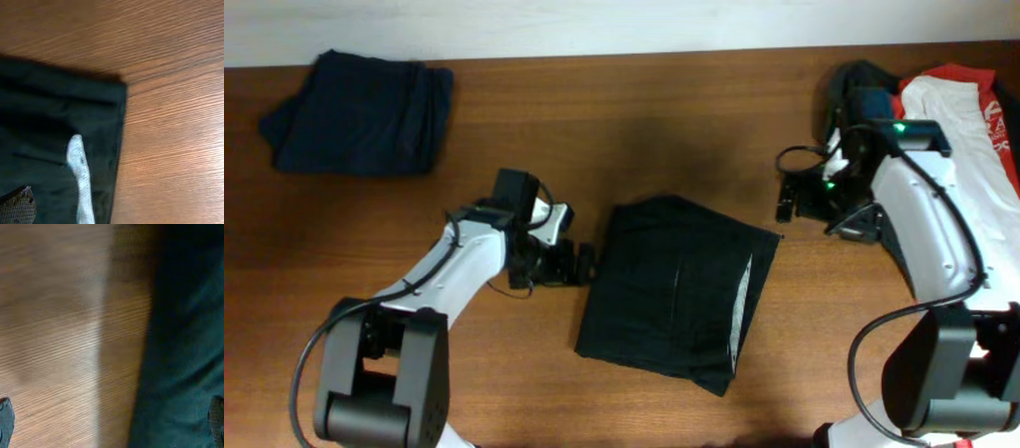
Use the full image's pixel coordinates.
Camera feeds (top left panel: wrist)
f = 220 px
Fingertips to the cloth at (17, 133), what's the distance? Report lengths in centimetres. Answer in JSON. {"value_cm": 19.3}
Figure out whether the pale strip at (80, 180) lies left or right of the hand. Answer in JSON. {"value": "left"}
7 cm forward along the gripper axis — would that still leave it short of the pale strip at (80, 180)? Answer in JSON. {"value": true}
